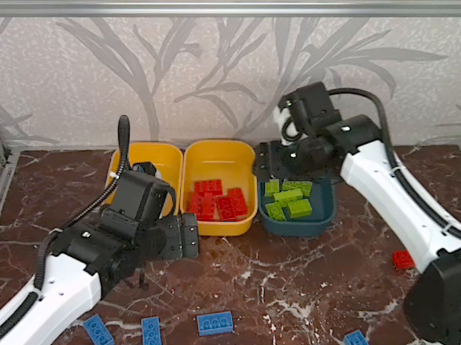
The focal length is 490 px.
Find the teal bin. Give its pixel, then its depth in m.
(311, 226), 1.080 m
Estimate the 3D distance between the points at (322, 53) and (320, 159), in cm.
47.2
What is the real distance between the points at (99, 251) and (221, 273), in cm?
49.3
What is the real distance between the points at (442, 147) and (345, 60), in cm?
39.0
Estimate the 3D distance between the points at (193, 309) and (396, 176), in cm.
49.8
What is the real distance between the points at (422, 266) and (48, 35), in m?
0.853
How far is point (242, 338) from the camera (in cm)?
92.4
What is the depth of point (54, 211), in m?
1.117
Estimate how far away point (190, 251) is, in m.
0.740
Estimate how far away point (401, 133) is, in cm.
125.7
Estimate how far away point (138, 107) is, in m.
1.181
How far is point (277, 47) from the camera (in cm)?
106.3
